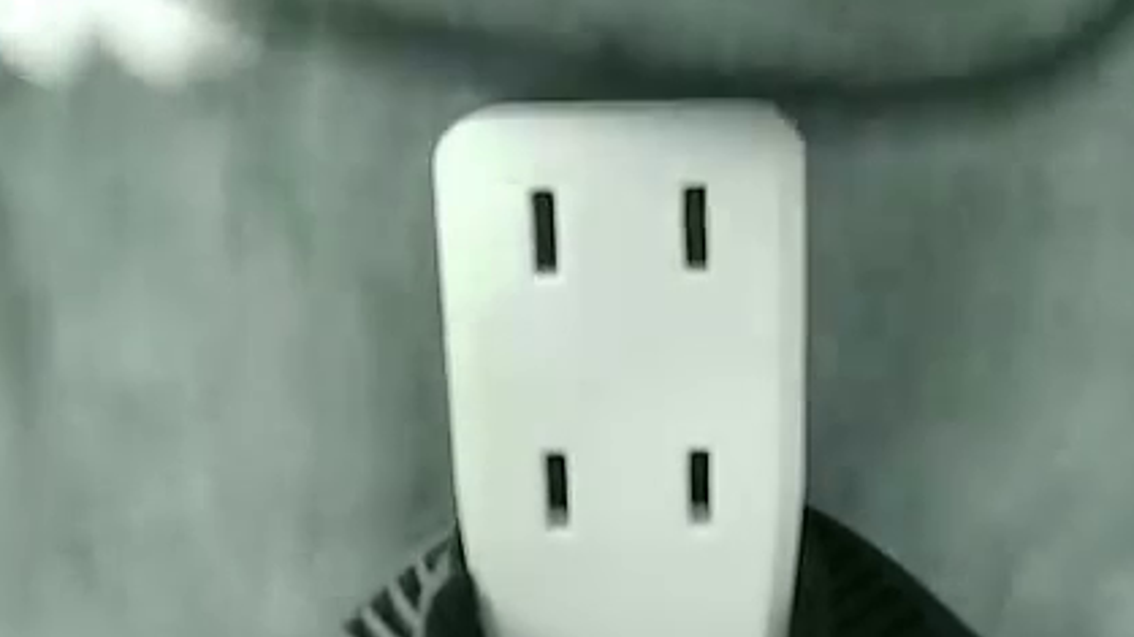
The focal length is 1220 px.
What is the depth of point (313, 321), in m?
0.114
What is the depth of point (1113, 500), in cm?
12.8
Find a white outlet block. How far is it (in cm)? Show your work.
Pixel: (622, 378)
Edges: (448, 401), (803, 392)
Size in pixels = sqrt((803 - 448)^2 + (401 - 392)^2) = 355 px
Actual size: about 3.0 cm
Depth = focal length * actual size / size in pixels = 1220 * 3.0 / 355 = 10.3 cm
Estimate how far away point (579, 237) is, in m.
0.098
